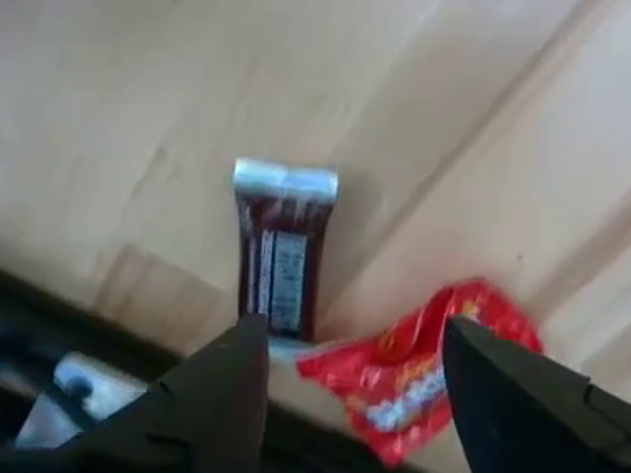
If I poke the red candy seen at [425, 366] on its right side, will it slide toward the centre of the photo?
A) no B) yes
B)
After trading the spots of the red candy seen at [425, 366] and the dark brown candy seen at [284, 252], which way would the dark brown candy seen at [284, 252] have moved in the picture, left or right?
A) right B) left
A)
